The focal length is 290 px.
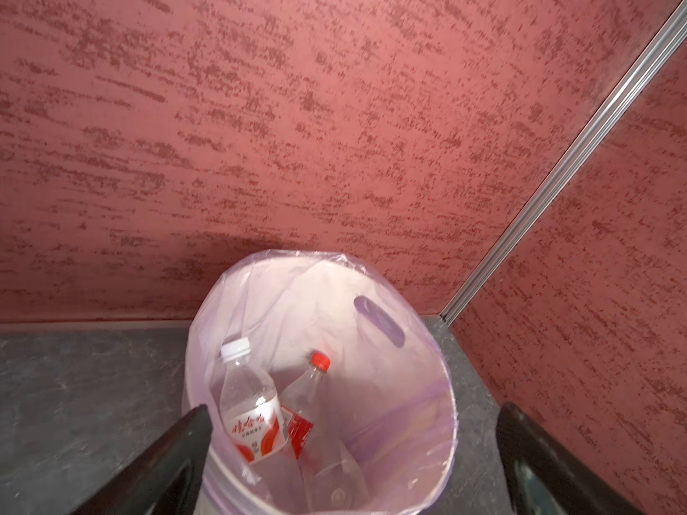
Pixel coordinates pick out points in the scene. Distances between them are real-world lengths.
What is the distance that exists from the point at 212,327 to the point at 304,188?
0.903 ft

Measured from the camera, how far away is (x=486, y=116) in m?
0.519

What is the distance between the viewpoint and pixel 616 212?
602mm

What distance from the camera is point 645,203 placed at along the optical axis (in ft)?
1.845

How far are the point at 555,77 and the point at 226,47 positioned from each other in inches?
22.10

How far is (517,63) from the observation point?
471mm

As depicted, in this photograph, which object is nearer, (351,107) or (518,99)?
(351,107)

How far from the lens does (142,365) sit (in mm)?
492

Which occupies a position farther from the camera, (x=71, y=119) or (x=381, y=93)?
(x=381, y=93)

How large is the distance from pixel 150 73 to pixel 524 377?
942mm

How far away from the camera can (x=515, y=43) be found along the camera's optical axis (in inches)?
17.60

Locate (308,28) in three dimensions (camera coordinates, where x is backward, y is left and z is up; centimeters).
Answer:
(-35.2, 4.2, 26.1)

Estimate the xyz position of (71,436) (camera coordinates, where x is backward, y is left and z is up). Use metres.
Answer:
(-0.397, 0.360, -0.222)

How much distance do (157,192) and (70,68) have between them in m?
0.149

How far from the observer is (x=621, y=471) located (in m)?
0.567

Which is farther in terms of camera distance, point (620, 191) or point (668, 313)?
point (620, 191)

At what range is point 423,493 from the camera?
0.215 metres

